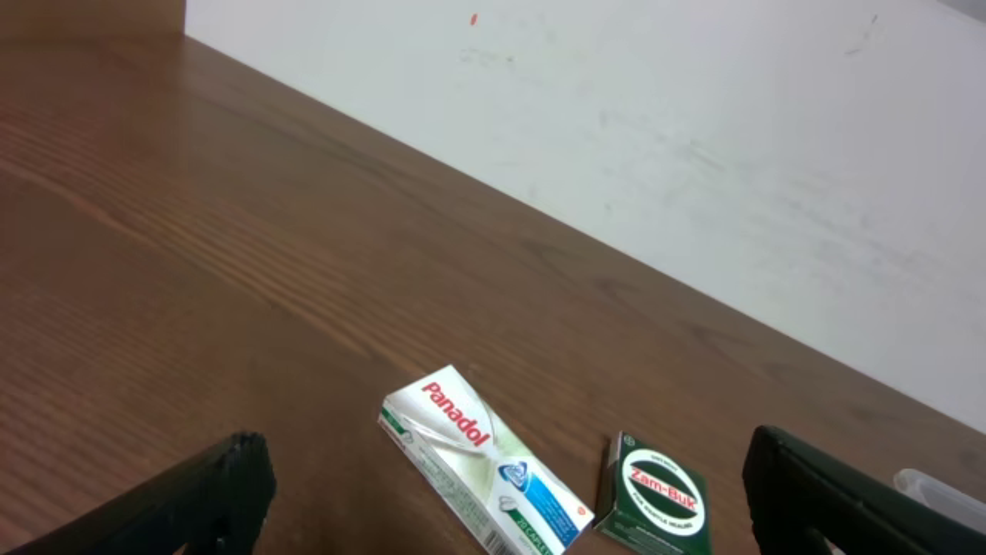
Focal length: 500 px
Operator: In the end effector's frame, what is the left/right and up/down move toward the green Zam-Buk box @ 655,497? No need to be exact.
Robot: 4 inches right, 7 inches down
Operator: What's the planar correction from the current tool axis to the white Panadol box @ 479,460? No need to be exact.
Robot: 0 inches left, 5 inches down
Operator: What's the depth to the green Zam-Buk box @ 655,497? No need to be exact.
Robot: 12 inches
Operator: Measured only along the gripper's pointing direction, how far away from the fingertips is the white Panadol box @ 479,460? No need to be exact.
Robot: 5 inches
